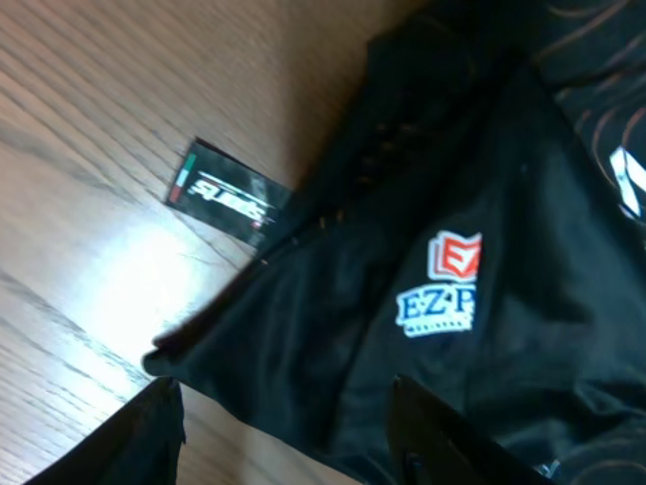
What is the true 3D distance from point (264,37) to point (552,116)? 5.1 inches
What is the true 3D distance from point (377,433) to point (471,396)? 2.0 inches
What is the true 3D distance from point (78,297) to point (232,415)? 3.7 inches
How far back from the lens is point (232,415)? 8.4 inches
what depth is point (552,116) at 7.8 inches
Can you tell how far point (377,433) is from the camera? 8.7 inches
